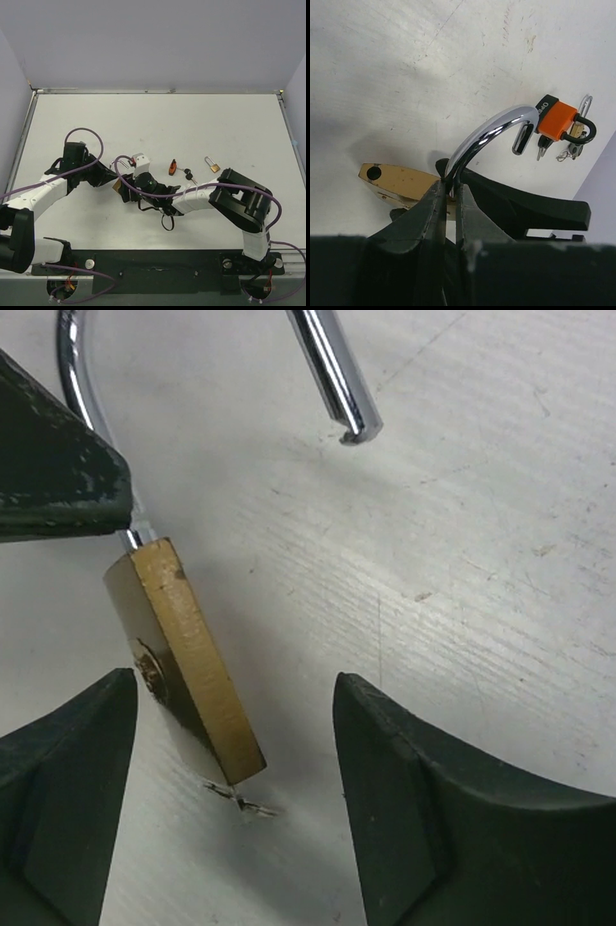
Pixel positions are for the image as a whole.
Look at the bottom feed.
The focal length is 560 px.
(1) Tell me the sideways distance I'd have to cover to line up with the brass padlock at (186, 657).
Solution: left: 0.4 in
